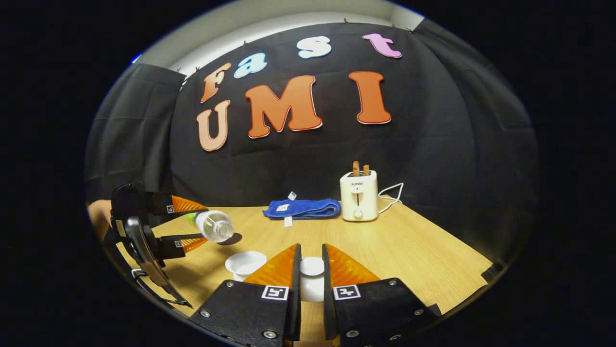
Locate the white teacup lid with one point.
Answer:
[312, 270]

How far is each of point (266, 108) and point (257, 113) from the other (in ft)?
0.18

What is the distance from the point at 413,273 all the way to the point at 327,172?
0.56 metres

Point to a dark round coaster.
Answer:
[232, 239]

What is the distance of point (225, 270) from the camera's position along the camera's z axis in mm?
253

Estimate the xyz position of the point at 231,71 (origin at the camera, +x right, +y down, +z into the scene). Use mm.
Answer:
(-517, -804, 693)

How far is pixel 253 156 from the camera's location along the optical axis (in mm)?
731

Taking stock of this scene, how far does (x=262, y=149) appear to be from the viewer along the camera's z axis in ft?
2.34

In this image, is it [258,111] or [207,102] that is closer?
[258,111]

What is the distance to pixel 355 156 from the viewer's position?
0.63m

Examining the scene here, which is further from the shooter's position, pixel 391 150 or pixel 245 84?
pixel 245 84

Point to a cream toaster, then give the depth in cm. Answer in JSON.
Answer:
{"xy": [358, 195], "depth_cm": 44.2}

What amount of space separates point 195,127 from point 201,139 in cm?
13.7

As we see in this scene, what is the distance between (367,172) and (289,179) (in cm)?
37.3

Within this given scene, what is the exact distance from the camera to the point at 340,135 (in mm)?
621

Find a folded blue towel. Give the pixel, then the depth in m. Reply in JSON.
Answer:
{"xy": [301, 208], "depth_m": 0.599}

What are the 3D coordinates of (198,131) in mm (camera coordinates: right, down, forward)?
(-714, -332, 763)

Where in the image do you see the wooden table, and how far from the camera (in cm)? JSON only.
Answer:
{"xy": [409, 250], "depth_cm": 24.6}

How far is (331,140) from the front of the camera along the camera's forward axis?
0.64 meters

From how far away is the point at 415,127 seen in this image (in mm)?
511

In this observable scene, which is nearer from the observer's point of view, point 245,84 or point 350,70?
point 350,70

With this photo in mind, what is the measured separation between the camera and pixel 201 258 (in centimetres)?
28.7
